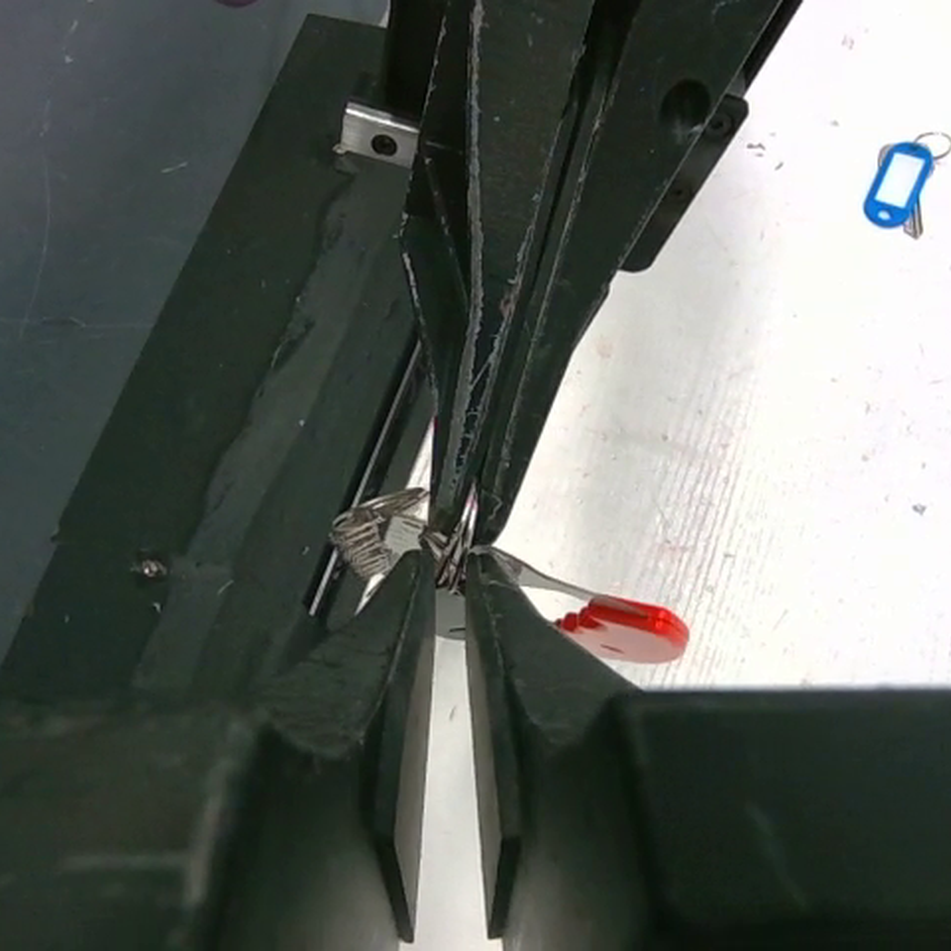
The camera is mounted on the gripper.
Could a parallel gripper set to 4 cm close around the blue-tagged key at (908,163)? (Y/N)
Y.
